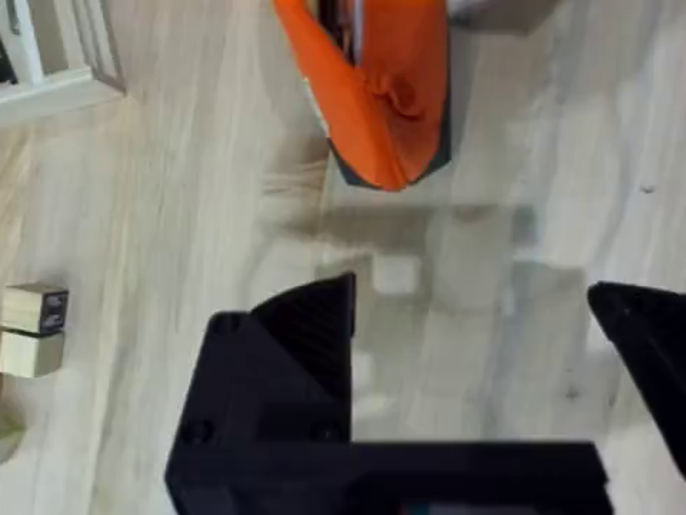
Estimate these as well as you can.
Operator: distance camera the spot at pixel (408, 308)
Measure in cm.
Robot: 37.5 centimeters
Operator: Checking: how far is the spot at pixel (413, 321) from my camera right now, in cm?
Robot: 37.4 centimeters
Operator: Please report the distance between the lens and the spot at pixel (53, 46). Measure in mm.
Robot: 379 millimeters
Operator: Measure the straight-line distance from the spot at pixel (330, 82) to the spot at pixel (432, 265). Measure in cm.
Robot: 14.8 centimeters
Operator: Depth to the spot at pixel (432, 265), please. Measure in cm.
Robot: 37.2 centimeters
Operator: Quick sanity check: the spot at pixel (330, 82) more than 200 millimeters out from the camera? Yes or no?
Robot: Yes
